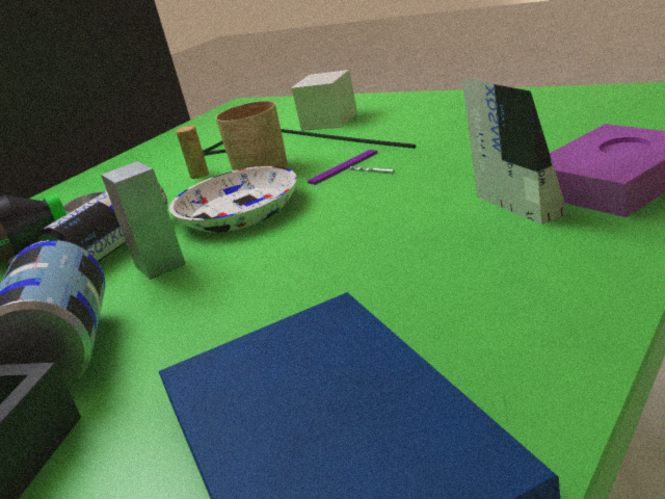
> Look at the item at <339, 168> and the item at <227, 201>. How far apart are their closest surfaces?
0.9 in
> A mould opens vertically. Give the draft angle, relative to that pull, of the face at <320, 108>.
0 deg
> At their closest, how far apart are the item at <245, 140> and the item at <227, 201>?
0.6 in
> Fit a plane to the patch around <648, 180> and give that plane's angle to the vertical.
0 deg
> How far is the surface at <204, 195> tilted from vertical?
42 deg
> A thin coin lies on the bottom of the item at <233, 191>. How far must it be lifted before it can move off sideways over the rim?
0.7 in
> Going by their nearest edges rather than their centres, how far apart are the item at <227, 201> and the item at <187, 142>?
3.3 in
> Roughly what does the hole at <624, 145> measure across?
1.6 in
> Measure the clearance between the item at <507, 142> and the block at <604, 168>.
0.2 in
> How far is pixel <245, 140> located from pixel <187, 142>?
3.8 in
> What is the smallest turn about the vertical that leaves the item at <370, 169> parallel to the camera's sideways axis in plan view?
39 deg
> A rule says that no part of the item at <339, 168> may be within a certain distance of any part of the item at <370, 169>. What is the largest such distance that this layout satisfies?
0.3 in
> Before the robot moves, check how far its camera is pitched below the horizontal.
26 deg
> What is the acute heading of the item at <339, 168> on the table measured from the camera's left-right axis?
41 deg
